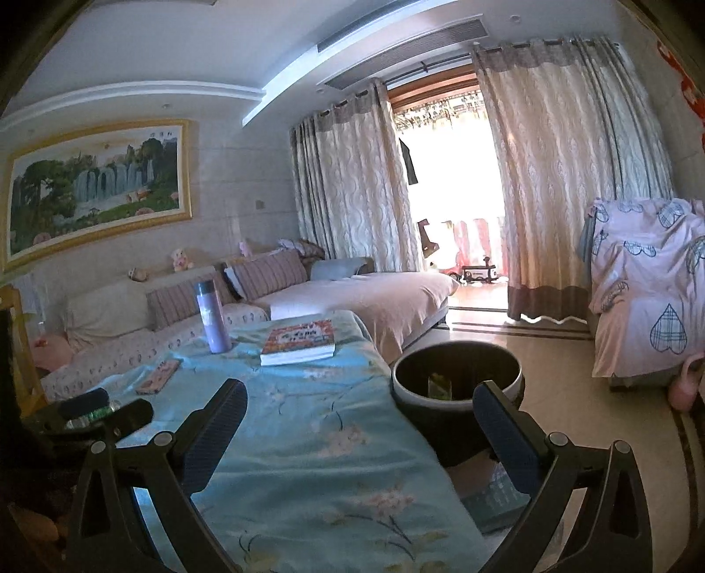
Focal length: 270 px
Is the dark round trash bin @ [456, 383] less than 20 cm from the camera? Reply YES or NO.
NO

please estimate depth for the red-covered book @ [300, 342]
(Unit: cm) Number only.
57.3

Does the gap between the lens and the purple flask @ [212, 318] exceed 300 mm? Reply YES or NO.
YES

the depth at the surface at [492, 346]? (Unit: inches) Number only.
16.7

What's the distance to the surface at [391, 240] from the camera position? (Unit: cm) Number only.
233.1

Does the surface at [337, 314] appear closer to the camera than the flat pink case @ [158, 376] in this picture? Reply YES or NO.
NO

